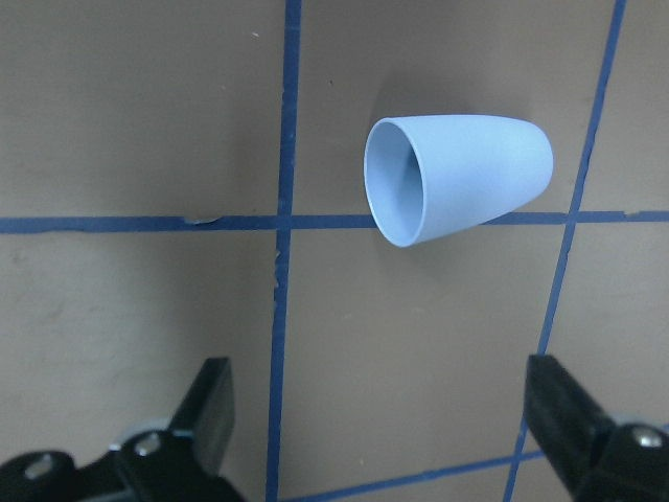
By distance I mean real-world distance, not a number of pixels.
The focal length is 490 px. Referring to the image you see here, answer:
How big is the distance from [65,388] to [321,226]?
7.84 inches

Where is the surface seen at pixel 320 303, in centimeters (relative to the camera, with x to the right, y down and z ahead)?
(-1.7, 4.0, 35.7)

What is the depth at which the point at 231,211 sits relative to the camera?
31.6 centimetres

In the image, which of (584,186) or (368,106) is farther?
(584,186)

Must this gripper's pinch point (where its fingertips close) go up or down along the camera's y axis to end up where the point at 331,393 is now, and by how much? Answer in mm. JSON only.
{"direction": "down", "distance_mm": 75}

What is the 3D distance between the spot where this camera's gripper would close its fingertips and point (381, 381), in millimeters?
246

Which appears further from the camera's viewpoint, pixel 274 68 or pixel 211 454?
pixel 274 68

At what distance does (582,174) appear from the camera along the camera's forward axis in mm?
389

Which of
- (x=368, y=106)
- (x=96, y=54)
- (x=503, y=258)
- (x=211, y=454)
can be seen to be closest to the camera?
(x=211, y=454)

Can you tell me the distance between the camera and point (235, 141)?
30.3 cm

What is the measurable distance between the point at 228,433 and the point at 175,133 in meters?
0.206

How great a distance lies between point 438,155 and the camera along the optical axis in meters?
0.270

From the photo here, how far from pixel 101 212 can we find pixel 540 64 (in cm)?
31.1

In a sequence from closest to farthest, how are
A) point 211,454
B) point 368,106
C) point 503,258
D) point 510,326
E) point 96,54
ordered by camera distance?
point 211,454, point 96,54, point 368,106, point 503,258, point 510,326

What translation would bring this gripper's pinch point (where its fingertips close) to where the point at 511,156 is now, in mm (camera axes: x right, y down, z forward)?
(90, -94, 134)

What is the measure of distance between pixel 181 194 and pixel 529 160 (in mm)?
216

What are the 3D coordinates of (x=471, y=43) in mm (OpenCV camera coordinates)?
(87, -139, 329)

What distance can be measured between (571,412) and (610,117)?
0.339m

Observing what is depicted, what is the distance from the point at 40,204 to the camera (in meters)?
0.282

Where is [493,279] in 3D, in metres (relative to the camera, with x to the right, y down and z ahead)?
(0.122, 0.025, 0.396)

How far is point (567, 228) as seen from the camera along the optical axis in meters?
0.402

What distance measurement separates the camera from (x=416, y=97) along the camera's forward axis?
12.97 inches

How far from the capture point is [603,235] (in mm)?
416

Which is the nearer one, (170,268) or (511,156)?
(511,156)

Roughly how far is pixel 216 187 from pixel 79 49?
0.104m

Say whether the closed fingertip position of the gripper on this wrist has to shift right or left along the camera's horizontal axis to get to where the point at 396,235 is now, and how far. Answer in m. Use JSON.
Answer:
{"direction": "right", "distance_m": 0.023}

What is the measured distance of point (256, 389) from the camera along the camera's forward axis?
1.190ft
